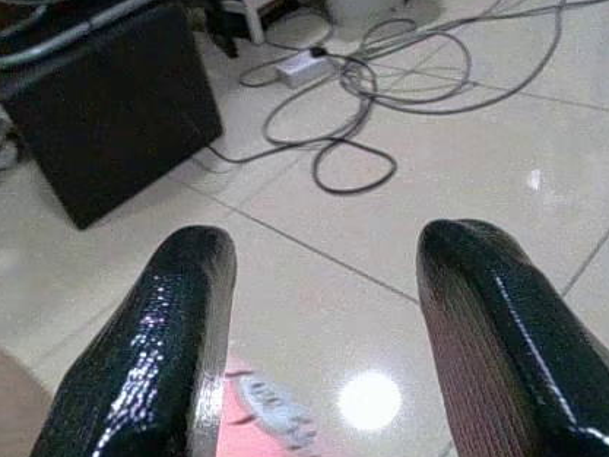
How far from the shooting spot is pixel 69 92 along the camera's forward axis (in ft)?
3.212

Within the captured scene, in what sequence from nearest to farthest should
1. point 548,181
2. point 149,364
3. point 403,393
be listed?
point 149,364 → point 403,393 → point 548,181

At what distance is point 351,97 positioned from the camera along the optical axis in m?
1.246

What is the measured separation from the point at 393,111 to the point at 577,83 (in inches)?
13.28

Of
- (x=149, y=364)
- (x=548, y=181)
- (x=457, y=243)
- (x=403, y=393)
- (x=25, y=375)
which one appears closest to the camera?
(x=149, y=364)

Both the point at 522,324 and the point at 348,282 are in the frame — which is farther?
the point at 348,282

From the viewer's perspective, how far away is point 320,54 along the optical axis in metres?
1.353

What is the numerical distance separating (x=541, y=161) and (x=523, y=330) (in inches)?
38.91

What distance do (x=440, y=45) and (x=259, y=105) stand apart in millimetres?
425

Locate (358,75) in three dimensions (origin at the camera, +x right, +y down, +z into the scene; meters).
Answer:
(0.119, -0.340, 1.309)

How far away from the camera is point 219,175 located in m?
1.134

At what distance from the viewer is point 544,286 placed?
75mm

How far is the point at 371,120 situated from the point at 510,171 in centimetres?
29.9

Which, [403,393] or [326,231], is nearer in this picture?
[403,393]

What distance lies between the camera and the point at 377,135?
112.1 cm

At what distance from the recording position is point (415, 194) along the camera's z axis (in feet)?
3.224

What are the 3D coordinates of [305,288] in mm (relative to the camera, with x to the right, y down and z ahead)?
(1, 87, 889)

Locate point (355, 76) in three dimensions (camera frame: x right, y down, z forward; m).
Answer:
(0.112, -0.335, 1.305)

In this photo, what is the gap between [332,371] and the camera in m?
0.780

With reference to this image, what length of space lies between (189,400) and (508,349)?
0.034 meters

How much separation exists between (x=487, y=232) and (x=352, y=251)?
83.6 centimetres

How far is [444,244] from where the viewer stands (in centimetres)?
9.0

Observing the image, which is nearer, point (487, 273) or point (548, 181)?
point (487, 273)
